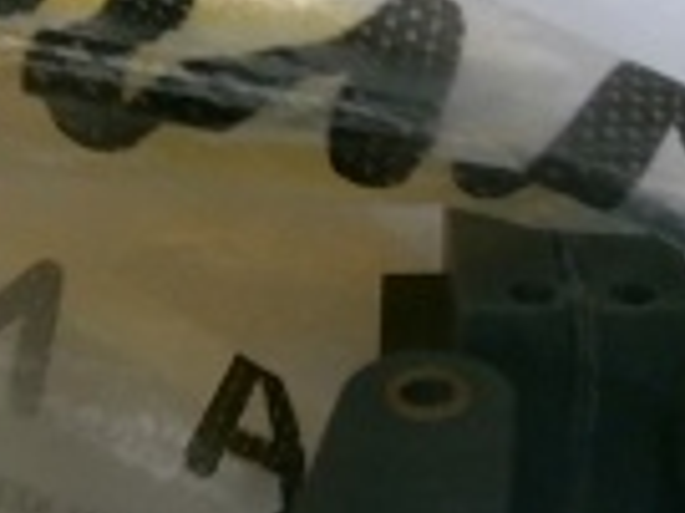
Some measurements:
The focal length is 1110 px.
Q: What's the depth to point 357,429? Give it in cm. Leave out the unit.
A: 7.0
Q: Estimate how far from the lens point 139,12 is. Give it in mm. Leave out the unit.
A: 111
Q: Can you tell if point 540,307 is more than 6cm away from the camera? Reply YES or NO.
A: YES.
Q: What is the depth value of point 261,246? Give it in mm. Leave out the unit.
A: 109
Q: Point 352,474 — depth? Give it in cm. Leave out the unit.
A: 6.6
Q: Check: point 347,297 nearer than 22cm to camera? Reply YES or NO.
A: YES.
